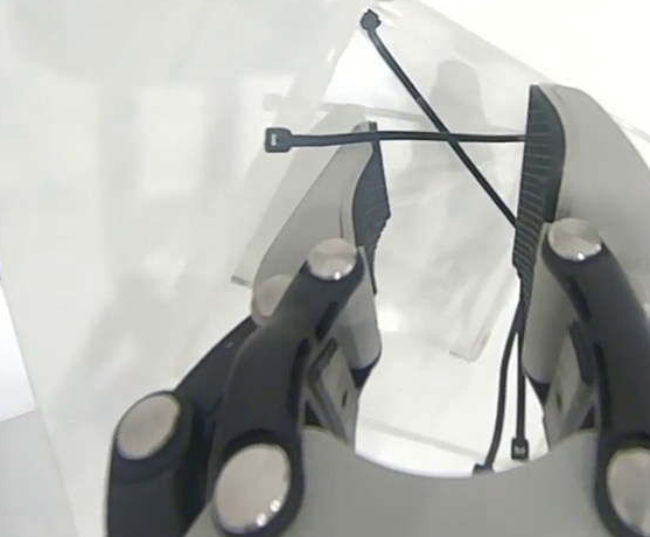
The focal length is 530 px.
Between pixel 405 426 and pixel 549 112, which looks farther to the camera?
pixel 405 426

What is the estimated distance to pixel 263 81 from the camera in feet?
0.467

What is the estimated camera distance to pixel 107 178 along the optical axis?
0.499 ft

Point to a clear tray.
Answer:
(459, 82)

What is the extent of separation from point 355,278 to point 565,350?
3.5 cm

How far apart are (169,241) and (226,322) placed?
1.15 inches

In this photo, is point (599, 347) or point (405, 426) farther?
point (405, 426)

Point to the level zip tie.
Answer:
(332, 141)

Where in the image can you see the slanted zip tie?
[398,70]

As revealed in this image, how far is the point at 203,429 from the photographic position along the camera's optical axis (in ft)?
0.279

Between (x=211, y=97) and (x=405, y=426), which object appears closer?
(x=211, y=97)

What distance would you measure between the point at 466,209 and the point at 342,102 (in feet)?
0.168

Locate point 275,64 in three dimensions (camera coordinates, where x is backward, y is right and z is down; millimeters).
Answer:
(-140, -14, -55)

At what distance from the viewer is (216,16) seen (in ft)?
0.442

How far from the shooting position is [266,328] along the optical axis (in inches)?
3.41

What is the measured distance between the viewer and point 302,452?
0.236 feet

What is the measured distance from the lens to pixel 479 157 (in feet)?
0.502

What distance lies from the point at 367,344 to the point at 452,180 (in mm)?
77

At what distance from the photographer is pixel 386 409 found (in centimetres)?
18.8

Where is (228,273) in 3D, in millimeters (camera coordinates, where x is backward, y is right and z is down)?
(-165, -26, -1)
